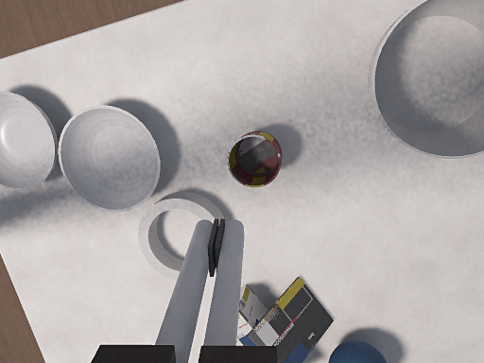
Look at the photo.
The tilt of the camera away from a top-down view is 20°.
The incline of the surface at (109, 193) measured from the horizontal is 45°.
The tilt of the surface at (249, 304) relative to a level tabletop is 90°.
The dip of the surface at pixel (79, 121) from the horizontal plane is 58°.
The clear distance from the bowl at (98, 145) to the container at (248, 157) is 75 millimetres.
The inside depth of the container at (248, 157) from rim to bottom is 40 millimetres.
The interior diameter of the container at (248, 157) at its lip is 49 millimetres.
